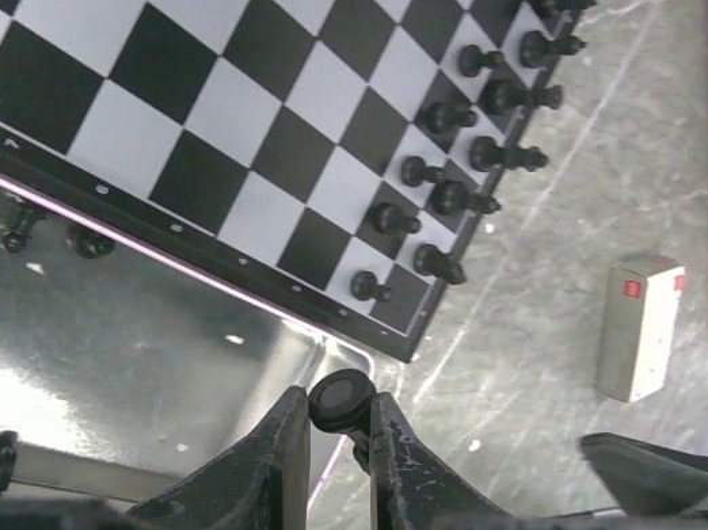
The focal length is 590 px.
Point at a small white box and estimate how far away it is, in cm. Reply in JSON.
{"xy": [646, 275], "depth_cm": 45.2}
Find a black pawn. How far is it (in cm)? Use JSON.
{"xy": [475, 60], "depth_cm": 29.8}
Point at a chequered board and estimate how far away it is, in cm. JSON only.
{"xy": [227, 107], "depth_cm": 23.5}
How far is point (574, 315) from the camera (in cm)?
45.7
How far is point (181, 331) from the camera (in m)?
0.266
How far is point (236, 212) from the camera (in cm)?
25.1
